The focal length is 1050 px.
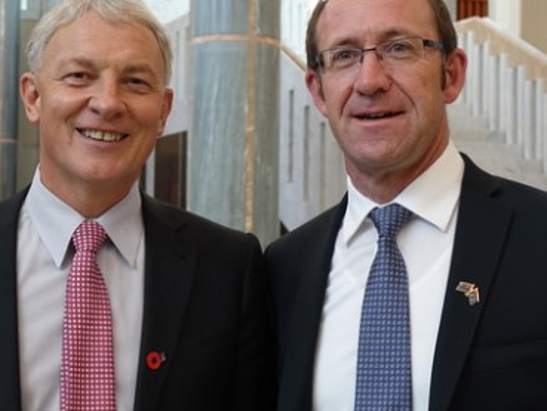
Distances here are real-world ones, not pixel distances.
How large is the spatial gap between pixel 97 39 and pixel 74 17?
0.24ft

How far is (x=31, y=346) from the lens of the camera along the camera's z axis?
6.69ft

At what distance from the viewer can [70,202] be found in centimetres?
213

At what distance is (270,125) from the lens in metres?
5.27

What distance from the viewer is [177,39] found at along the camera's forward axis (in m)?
11.0

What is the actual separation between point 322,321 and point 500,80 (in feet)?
25.0

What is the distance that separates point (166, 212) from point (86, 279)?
32 cm

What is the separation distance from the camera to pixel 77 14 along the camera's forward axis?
209 cm

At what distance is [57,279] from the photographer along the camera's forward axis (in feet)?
6.86

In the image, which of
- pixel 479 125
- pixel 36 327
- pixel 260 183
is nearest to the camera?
pixel 36 327

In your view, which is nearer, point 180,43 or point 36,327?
point 36,327

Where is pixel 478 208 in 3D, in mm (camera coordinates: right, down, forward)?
(416, 6, 2135)

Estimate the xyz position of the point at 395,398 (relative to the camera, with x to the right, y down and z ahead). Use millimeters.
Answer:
(229, 362, 1980)

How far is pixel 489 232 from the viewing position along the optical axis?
2.09 metres

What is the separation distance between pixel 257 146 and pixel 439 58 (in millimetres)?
3069

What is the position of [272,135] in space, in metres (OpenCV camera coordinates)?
(-0.01, -0.35, 5.28)

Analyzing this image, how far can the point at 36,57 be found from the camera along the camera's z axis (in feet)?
7.04

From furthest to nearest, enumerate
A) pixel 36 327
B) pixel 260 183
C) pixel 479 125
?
pixel 479 125, pixel 260 183, pixel 36 327

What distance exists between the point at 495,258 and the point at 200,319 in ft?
2.01

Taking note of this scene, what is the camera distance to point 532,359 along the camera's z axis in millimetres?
1942

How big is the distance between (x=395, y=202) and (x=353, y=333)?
0.28 meters

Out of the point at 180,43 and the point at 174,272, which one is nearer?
the point at 174,272

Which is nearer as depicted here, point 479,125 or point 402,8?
point 402,8
